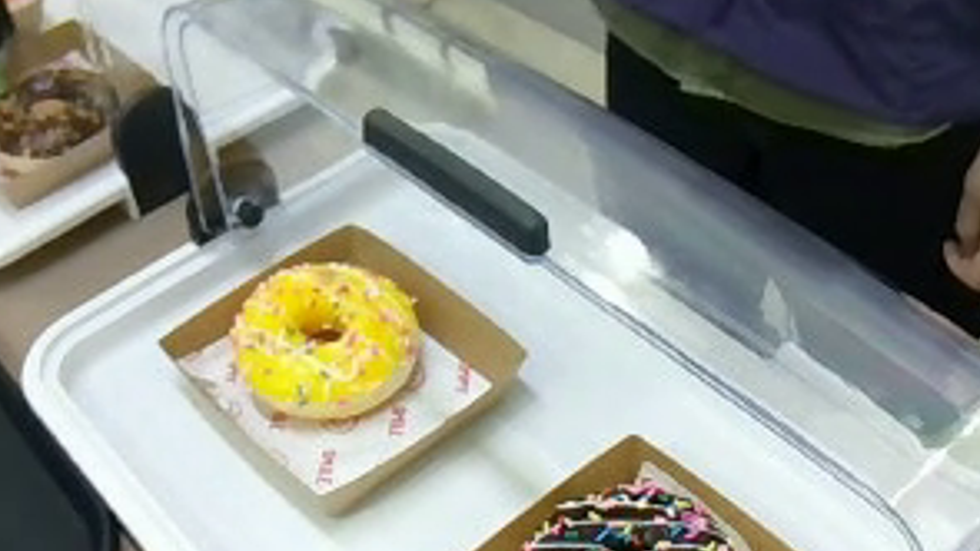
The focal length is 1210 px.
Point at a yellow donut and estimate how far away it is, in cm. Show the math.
Pixel: (330, 336)
Edges: (240, 369), (413, 311)
Apparent span = sqrt((413 - 240)**2 + (369 - 311)**2) = 182 px
Real span ~ 9.1 cm
Depth = focal length * real span / apparent span = 1210 * 9.1 / 182 = 60.5 cm
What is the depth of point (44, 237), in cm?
69.7
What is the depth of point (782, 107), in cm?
74.3
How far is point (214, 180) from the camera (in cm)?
64.3
